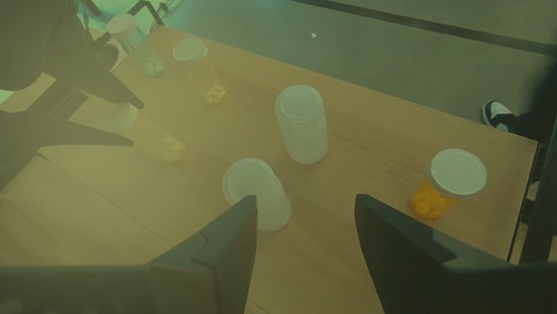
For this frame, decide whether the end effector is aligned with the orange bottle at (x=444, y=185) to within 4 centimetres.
No
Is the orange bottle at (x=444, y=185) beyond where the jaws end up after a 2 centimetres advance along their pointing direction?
Yes
